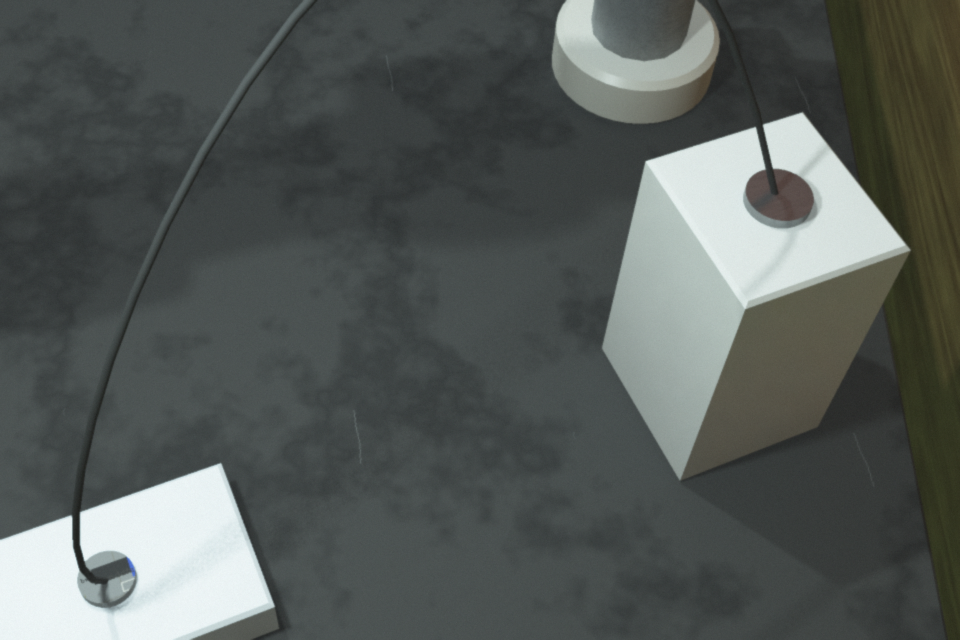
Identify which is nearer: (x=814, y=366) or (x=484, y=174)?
(x=814, y=366)

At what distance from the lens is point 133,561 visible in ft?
1.87

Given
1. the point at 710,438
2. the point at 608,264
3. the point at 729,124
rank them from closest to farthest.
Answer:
1. the point at 710,438
2. the point at 608,264
3. the point at 729,124

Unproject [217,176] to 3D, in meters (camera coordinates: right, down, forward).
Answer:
(-0.149, -0.082, 0.736)

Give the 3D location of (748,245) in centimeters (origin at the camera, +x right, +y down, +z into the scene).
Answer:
(11.1, -3.1, 53.4)

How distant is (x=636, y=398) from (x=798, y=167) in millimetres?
155

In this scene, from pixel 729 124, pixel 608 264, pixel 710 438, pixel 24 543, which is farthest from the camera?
pixel 729 124

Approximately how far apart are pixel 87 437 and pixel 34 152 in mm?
343

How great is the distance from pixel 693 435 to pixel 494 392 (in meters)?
0.11

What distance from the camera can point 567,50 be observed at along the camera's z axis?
2.504 ft

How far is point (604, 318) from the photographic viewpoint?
0.69 metres

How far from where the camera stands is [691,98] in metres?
0.77

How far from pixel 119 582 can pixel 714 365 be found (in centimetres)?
27.3

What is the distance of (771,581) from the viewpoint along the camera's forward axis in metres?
0.61

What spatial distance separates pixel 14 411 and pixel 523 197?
0.30 metres

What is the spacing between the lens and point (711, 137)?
774 mm

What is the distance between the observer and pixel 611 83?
751mm

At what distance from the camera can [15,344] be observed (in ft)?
2.18

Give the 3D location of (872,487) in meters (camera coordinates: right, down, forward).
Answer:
(0.195, 0.083, 0.643)

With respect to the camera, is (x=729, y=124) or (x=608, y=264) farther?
(x=729, y=124)

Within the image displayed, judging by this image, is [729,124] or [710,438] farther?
[729,124]

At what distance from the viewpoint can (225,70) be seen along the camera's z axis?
785 millimetres

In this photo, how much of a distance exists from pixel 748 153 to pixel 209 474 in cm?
28.2
